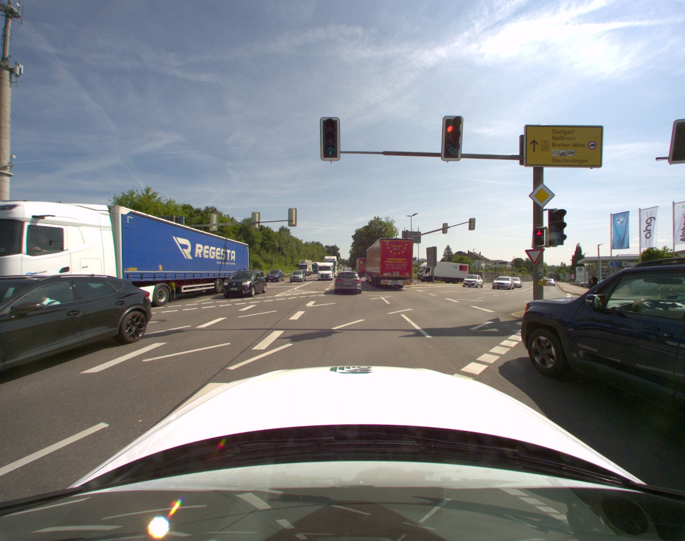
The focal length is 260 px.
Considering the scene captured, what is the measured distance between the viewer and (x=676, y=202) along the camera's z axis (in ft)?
72.1

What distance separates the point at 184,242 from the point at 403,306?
11861 millimetres

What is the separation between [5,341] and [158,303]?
2.90 meters

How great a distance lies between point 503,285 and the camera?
91.9 ft

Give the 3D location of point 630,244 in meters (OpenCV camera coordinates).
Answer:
(27.43, -2.35, 24.86)

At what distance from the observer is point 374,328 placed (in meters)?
6.67

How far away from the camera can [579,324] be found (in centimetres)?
315

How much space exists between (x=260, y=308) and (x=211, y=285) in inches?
367

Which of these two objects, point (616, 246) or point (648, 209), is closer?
point (648, 209)

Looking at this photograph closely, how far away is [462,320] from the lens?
25.6 feet

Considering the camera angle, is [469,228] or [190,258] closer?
[190,258]

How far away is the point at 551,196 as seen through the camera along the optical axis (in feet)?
27.1

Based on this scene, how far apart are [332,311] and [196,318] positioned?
451cm

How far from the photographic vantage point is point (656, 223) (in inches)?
896

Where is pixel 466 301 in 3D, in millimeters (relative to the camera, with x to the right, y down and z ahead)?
(6098, 1635, 13074)

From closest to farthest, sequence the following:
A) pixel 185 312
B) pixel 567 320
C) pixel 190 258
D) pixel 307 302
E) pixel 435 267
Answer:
pixel 567 320, pixel 185 312, pixel 307 302, pixel 190 258, pixel 435 267

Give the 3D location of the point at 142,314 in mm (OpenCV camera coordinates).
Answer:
(-4776, 1042, 5961)

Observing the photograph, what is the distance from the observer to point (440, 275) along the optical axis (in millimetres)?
43771

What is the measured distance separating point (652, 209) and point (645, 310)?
106ft

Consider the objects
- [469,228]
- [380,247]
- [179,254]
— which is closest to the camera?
[179,254]

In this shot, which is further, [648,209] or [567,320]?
[648,209]

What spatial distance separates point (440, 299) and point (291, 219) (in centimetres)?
1147

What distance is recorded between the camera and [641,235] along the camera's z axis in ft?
79.1
